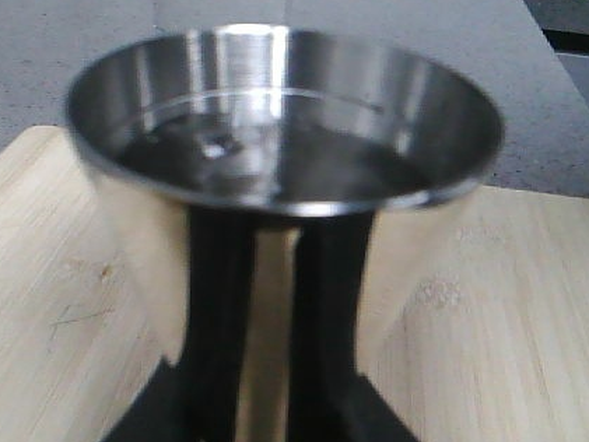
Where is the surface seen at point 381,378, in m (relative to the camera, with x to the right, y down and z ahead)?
(0.026, 0.048, 0.213)

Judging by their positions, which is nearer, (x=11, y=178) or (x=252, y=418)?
(x=252, y=418)

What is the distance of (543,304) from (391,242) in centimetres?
20.4

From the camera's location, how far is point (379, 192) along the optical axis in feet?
0.298

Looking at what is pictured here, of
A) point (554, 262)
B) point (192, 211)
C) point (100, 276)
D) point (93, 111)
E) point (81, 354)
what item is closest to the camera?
point (192, 211)

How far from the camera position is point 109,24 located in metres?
0.511

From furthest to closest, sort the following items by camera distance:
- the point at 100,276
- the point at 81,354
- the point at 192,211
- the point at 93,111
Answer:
the point at 100,276 → the point at 81,354 → the point at 93,111 → the point at 192,211

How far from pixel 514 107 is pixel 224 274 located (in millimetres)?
420

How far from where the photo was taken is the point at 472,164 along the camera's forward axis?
0.077m

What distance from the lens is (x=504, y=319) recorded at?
0.794 ft

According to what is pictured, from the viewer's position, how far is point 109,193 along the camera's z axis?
64 mm

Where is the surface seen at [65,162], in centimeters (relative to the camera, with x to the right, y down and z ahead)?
(-10.1, -2.6, 29.9)

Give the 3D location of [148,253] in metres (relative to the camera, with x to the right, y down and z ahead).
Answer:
(-0.014, 0.003, 0.068)

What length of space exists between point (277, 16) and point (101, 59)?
1.660 ft

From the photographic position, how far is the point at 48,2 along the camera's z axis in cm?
54.3

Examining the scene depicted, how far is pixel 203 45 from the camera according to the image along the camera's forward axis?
93mm

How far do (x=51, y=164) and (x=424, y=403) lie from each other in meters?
0.187

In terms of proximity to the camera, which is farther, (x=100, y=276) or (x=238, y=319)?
(x=100, y=276)

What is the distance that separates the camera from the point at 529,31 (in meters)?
0.589

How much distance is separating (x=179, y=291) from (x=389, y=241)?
0.022 metres

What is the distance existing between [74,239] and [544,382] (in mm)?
167

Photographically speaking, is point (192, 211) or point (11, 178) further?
point (11, 178)

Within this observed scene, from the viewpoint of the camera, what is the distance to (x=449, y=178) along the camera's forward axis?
0.081 m
